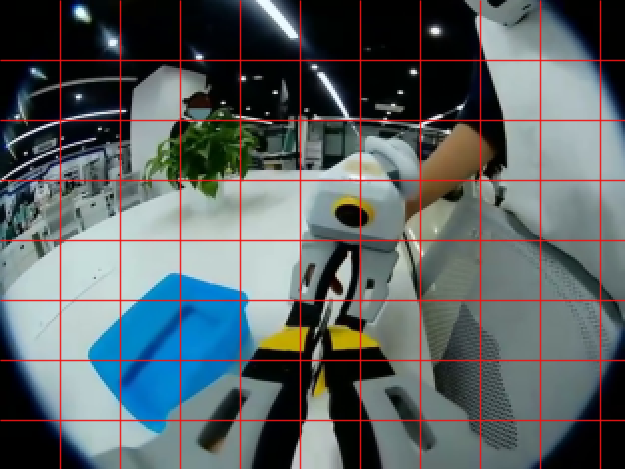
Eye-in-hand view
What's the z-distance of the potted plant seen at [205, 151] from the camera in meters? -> I'd estimate 0.461m.
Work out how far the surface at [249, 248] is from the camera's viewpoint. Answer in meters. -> I'd say 0.398m.
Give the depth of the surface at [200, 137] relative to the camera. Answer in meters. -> Maybe 0.506m.
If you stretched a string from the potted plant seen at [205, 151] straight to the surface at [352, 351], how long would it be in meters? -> I get 0.564m.
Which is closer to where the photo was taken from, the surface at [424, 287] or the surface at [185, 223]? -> The surface at [424, 287] is closest.
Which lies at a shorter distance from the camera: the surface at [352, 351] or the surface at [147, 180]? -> The surface at [352, 351], it seems.
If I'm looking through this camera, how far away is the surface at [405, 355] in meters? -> Depth: 0.180m.
